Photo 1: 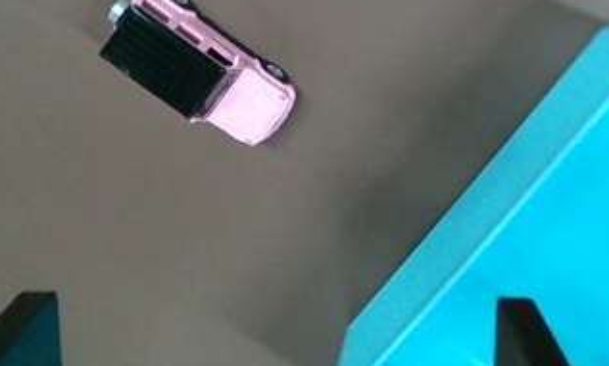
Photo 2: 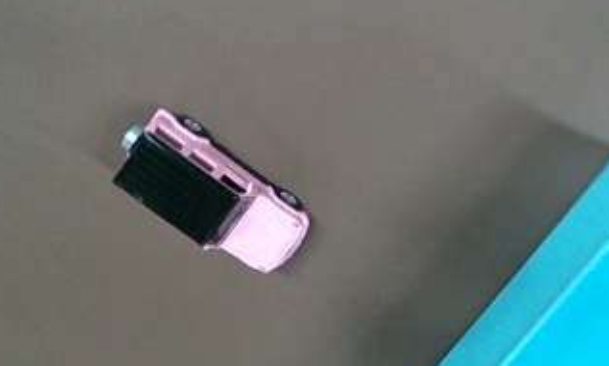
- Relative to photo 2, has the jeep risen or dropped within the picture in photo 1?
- Risen
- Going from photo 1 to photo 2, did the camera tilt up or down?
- Up
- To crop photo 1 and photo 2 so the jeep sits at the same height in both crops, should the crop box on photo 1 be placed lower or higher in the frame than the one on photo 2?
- Higher
